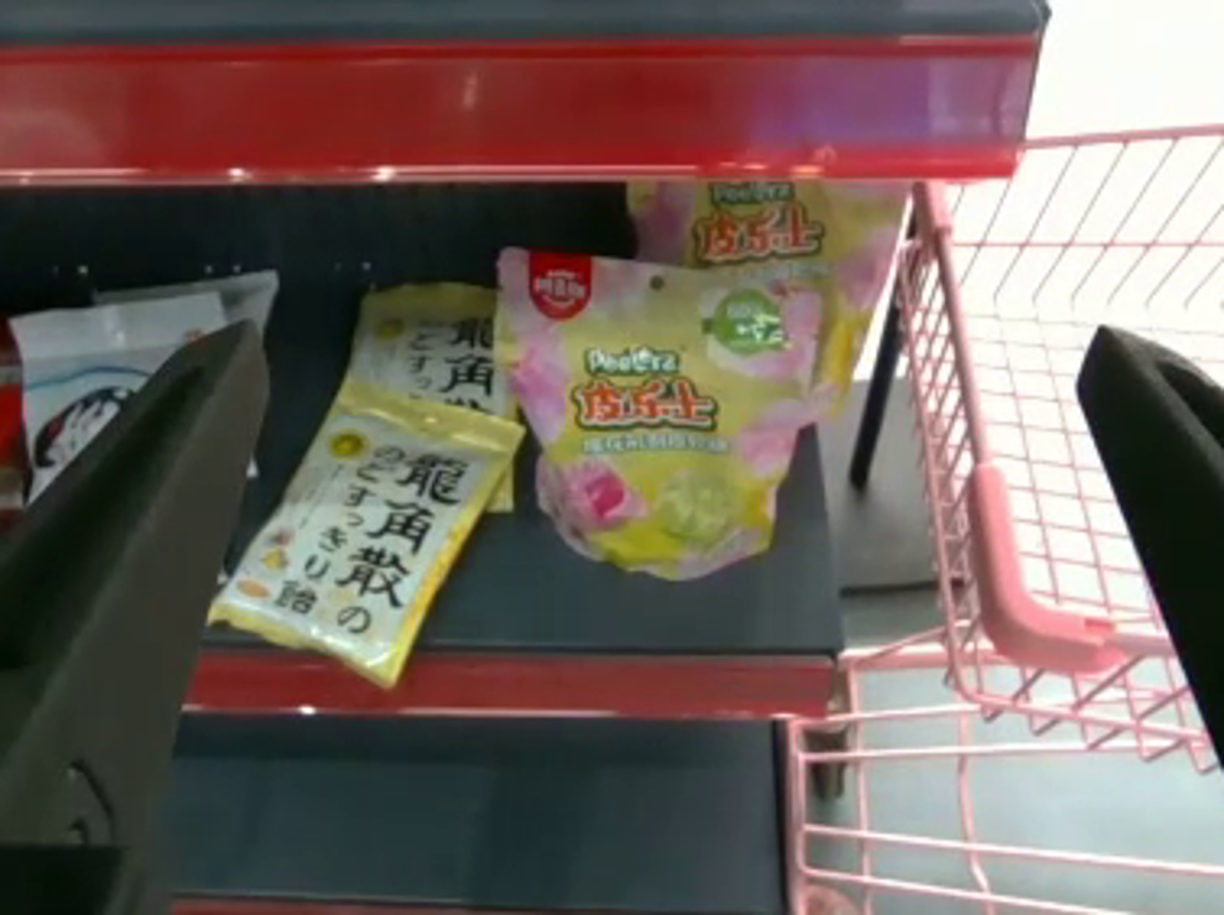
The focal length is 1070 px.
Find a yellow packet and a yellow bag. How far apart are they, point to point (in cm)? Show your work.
Yellow packet: at (326, 592), depth ~ 63.6 cm
Yellow bag: at (660, 352), depth ~ 56.5 cm
Gap across the image ~ 23.8 cm
Depth gap = 63.6 - 56.5 = 7.1 cm
Total distance = sqrt(gap across the image**2 + depth gap**2) = sqrt(23.8**2 + 7.1**2) = 24.8 cm
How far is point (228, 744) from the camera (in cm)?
101.1
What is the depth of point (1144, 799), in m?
1.041
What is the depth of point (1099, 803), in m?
1.039
